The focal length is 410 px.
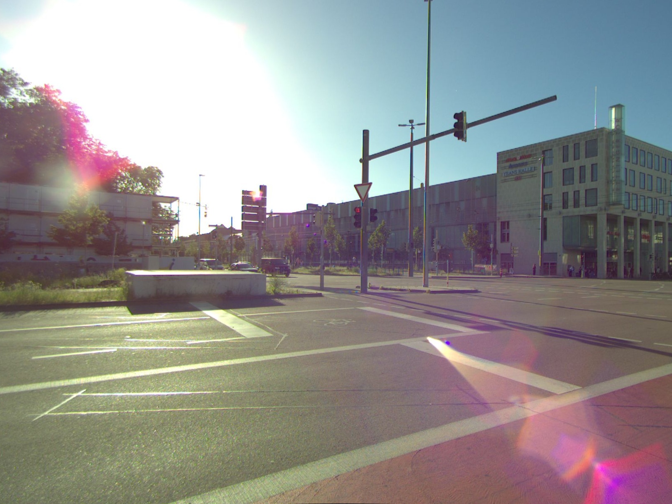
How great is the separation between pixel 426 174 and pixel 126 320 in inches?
591

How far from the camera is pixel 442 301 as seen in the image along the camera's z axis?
41.8 feet

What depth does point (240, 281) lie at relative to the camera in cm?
1335

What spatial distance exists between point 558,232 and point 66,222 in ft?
211

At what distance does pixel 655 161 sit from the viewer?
68.9m

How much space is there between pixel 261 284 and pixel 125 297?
13.2 feet

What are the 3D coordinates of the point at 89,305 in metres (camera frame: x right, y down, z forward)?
(-6.03, 1.27, 10.23)

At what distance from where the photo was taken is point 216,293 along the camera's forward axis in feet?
41.5

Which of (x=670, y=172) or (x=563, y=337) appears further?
(x=670, y=172)

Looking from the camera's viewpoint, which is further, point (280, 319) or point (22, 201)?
point (22, 201)

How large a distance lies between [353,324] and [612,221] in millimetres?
75060

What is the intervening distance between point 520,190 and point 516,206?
2.57 m

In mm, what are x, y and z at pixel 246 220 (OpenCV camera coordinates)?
(-7068, -2404, 32883)

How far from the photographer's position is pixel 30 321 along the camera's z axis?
820cm

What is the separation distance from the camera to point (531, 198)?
67922 mm

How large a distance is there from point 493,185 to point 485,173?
2.98 m

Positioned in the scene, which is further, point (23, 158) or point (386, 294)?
point (23, 158)

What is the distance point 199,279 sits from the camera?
1269cm

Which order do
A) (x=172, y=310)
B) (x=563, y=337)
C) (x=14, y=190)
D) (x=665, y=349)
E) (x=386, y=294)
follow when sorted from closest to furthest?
(x=665, y=349)
(x=563, y=337)
(x=172, y=310)
(x=386, y=294)
(x=14, y=190)

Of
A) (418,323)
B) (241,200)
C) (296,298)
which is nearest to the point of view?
(418,323)

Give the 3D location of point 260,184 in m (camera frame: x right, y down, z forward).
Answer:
(-6.07, -5.19, 33.41)

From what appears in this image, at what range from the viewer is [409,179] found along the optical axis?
40618mm

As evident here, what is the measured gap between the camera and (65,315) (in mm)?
8862
